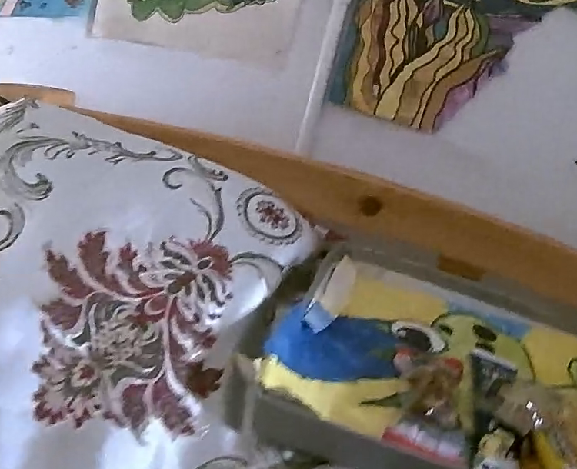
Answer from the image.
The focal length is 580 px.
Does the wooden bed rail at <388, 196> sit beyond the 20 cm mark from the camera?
Yes
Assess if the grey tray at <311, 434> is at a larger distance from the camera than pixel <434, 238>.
No
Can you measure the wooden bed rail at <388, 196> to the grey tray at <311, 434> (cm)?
29.9 cm
